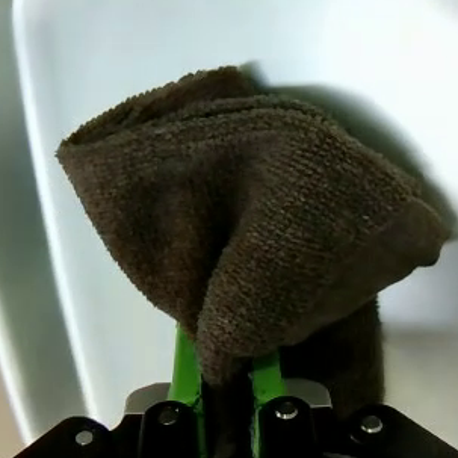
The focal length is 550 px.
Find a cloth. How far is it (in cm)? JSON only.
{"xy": [254, 221], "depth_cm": 11.4}
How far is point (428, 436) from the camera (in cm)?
8.8
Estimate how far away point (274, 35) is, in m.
0.14
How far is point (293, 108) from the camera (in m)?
0.12
